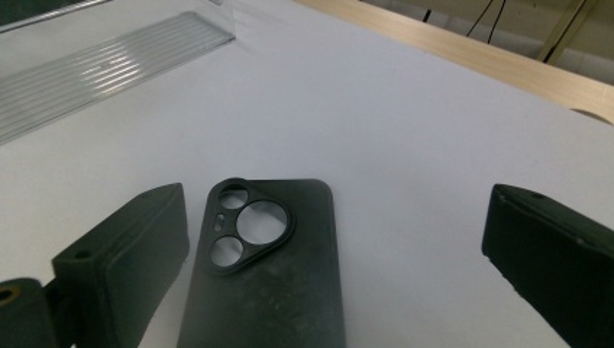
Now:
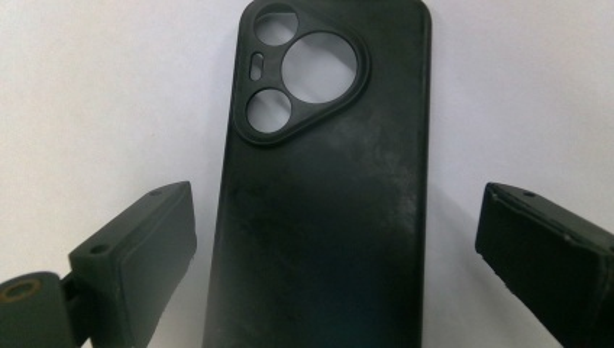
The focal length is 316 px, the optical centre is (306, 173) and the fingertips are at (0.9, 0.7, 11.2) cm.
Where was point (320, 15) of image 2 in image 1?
[262, 190]
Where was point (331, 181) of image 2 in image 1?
[272, 299]
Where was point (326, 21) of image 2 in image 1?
[266, 193]
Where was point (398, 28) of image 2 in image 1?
[312, 196]
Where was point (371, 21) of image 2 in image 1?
[294, 193]
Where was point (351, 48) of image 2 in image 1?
[282, 209]
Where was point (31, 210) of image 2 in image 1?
out of view
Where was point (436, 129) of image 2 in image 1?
[345, 260]
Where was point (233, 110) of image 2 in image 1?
[199, 253]
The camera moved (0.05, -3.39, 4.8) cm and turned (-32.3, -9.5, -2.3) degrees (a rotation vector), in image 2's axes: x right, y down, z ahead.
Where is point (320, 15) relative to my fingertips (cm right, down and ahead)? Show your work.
Same point in image 1: (262, 190)
Lens distortion: small
Without the rotation = (262, 190) rotated by (32.3, 9.5, 2.3) degrees = (317, -4)
Shift in y = -4 − 15 = -19 px
Pixels from centre = -4 − 173 = -177 px
Depth = (focal length × move down − pixels from centre × move ahead) ÷ shift = (316 × (-3.39) − (-177) × 4.8) ÷ (-19) = (-1071.24 − (-849.6)) ÷ (-19) = -221.64 ÷ (-19) = 11.7 cm
Right of the camera = (x − centre x) × depth ÷ focal length = (320 − 306) × 11.7 ÷ 316 = 0.5 cm
Down from the camera = (y − centre y) × depth ÷ focal length = (15 − 173) × 11.7 ÷ 316 = -5.8 cm
From the fingertips = (right, down, depth) − fingertips = (0.5, -5.8, 11.7) − (0.9, 0.7, 11.2) = (-0.4, -6.5, 0.5) cm
Would closing now pinch that exact spot? no
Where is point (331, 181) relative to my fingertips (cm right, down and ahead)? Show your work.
Same point in image 1: (272, 299)
Lens distortion: small
Without the rotation = (272, 299) rotated by (32.3, 9.5, 2.3) degrees = (325, 113)
Shift in y = 113 − 181 = -68 px
Pixels from centre = 113 − 173 = -60 px
Depth = (focal length × move down − pixels from centre × move ahead) ÷ shift = (316 × (-3.39) − (-60) × 4.8) ÷ (-68) = (-1071.24 − (-288)) ÷ (-68) = -783.24 ÷ (-68) = 11.5 cm
Right of the camera = (x − centre x) × depth ÷ focal length = (331 − 306) × 11.5 ÷ 316 = 0.9 cm
Down from the camera = (y − centre y) × depth ÷ focal length = (181 − 173) × 11.5 ÷ 316 = 0.3 cm
From the fingertips = (right, down, depth) − fingertips = (0.9, 0.3, 11.5) − (0.9, 0.7, 11.2) = (0.0, -0.4, 0.3) cm
Would closing now pinch that exact spot? yes
